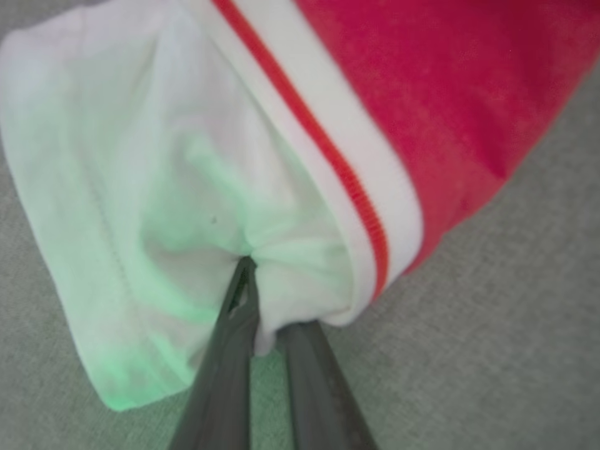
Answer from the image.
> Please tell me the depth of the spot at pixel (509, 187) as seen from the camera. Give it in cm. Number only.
9.3
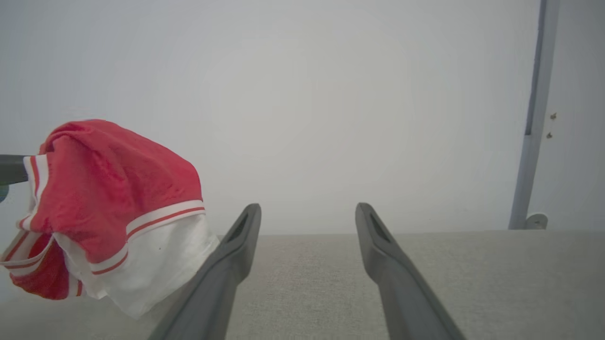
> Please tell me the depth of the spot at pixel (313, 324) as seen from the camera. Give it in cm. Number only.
25.2
